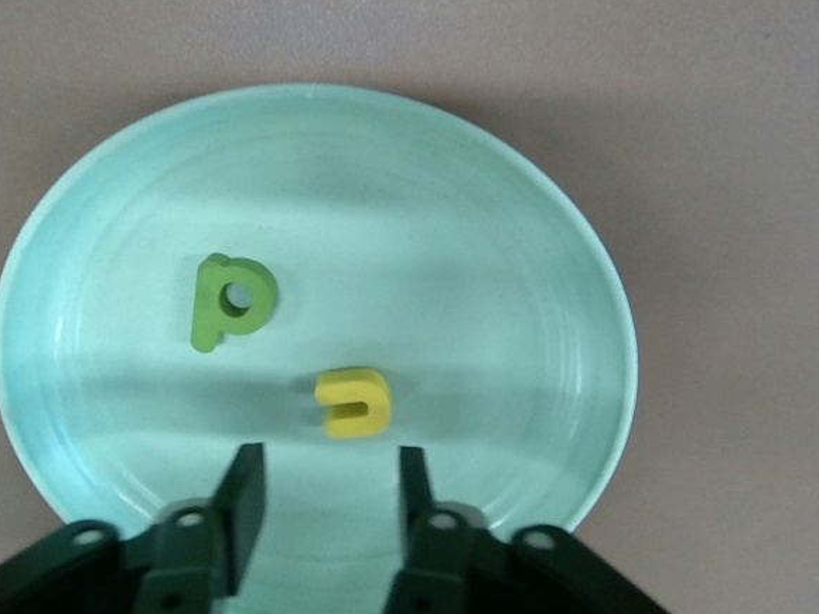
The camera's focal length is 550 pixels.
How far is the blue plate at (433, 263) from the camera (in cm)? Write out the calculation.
Physical size ≈ 19.1 cm
Opposite edges: (27, 469), (586, 222)
Size in the image = √((586 - 27)² + (469 - 222)²) = 611 px
Distance from the camera = focal length × physical size / size in the image = 550 × 19.1 / 611 = 17.2 cm
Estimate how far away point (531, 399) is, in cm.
18.7
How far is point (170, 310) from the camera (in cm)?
17.8
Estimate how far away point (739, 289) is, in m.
0.180
